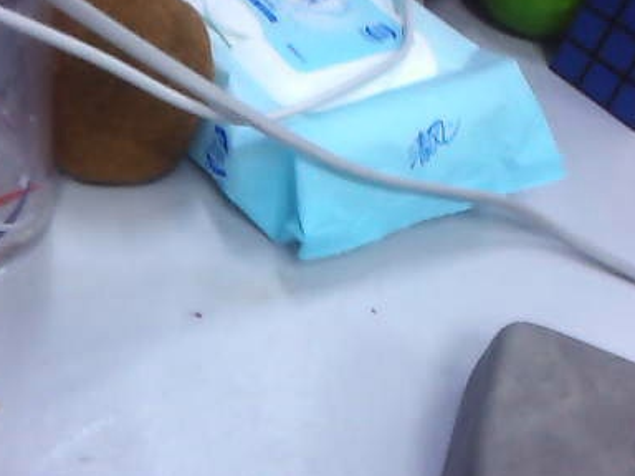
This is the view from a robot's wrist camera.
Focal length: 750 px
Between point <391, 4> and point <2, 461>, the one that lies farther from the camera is point <391, 4>.
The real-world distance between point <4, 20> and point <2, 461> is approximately 112 millimetres.
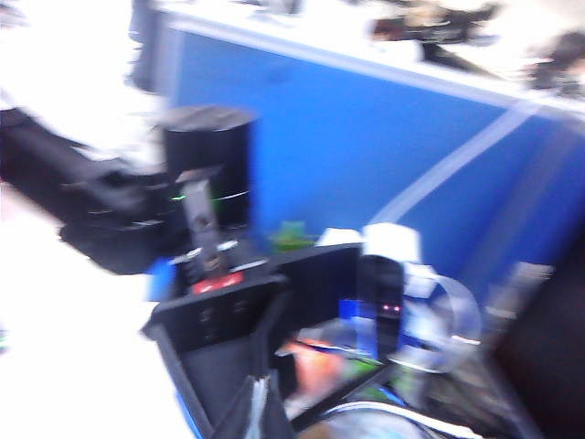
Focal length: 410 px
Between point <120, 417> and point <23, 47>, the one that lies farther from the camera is point <23, 47>.
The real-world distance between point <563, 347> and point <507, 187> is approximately 333 millimetres.
